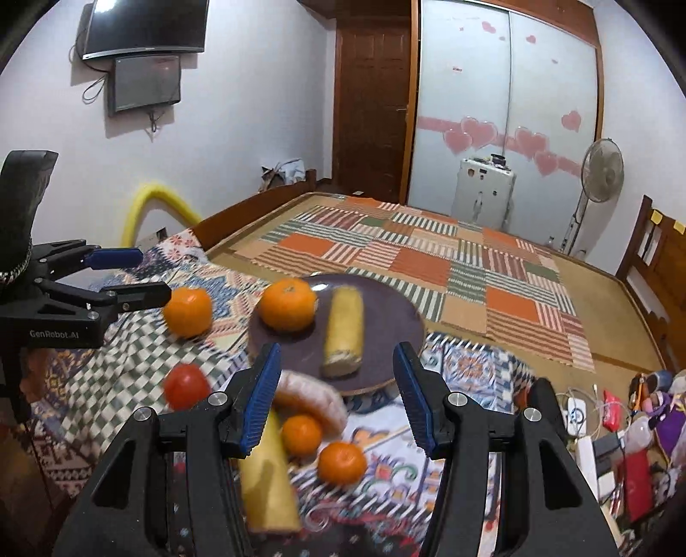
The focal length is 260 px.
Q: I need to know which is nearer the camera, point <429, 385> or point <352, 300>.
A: point <429, 385>
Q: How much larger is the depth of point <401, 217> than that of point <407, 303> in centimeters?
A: about 83.4 centimetres
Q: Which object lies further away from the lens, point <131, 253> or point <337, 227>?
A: point <337, 227>
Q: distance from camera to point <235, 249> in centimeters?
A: about 87.6 centimetres
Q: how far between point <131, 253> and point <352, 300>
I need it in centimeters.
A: about 23.4 centimetres
